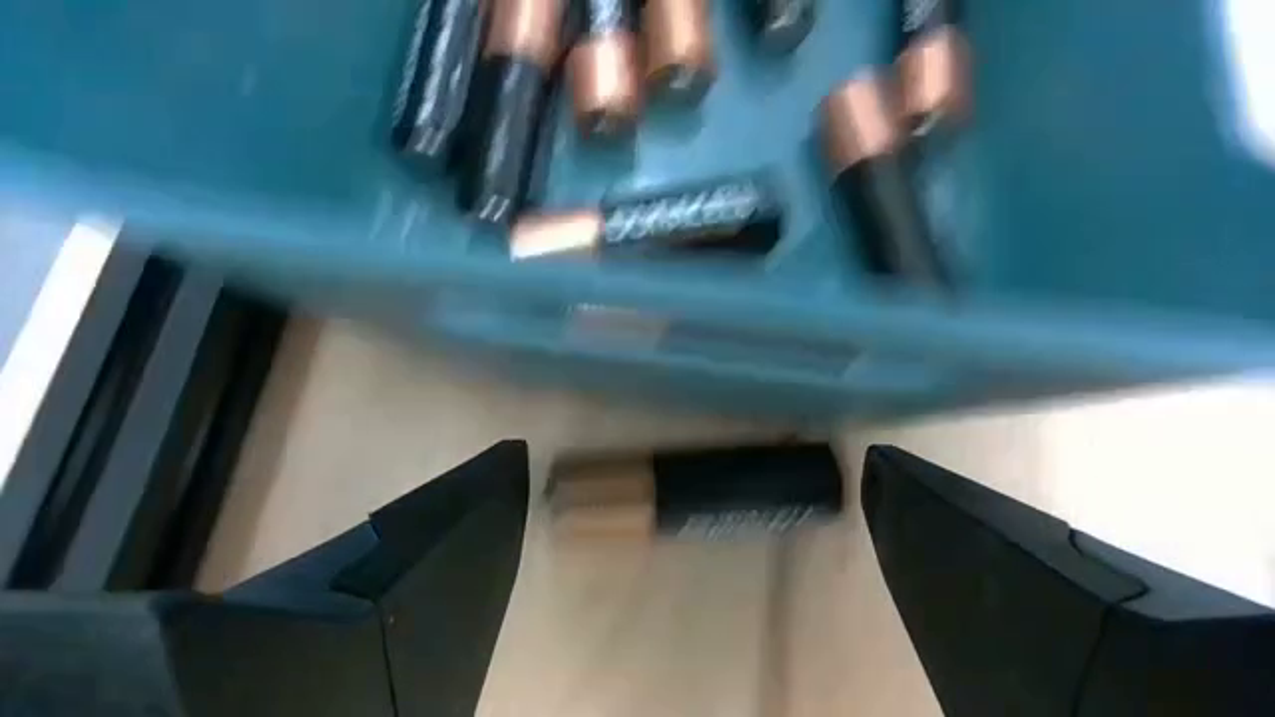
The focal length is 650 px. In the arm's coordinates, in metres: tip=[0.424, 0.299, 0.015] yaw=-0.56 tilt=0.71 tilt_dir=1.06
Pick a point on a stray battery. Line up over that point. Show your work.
Stray battery: at (694, 490)
Where the gripper would land: (703, 477)
Gap right in the picture ≈ -0.002 m
Gap up in the picture ≈ -0.002 m
Picture right, in the arm's axes = (cos(yaw), sin(yaw)) = (cos(-0.56), sin(-0.56)) = (0.847, -0.531)
Picture up, in the arm's axes = (-sin(yaw), cos(yaw)) = (0.531, 0.847)
Move = gap right * picture right + gap up * picture up = -0.002 * (0.847, -0.531) + (-0.002) * (0.531, 0.847) = (-0.003, -0.001) m
Goal = tip + move = (0.424, 0.299) + (-0.003, -0.001) = (0.421, 0.298) m
Length of the move = sqrt((-0.003)^2 + (-0.001)^2) = 0.003 m
Lined up to begin with (within 0.02 m)? 0.003 < 0.02, so yes
